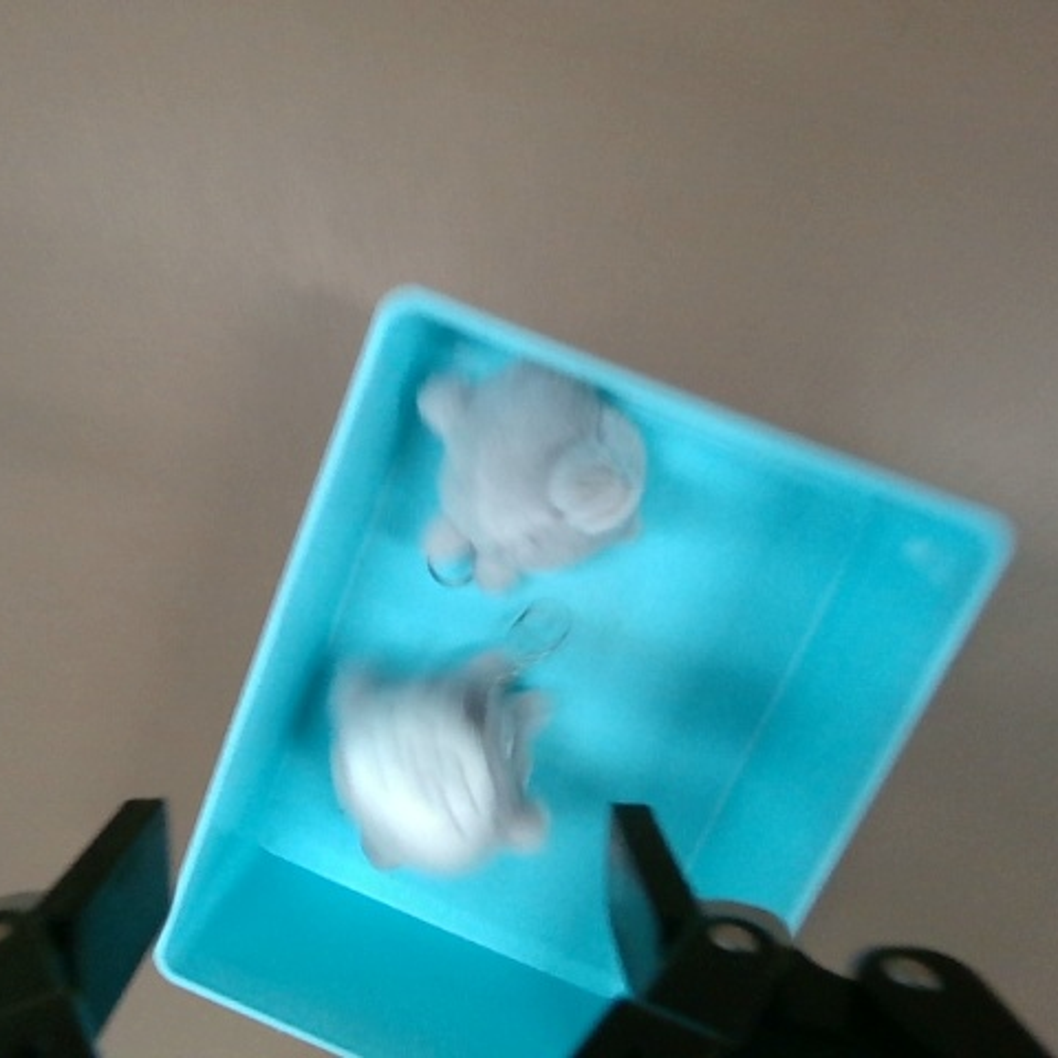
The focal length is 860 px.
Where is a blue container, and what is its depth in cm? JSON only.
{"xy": [746, 673], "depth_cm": 41.6}
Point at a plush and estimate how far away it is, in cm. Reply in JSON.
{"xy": [545, 461], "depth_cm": 34.5}
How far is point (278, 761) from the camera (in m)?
0.45
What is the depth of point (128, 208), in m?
0.41
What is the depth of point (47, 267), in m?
0.42
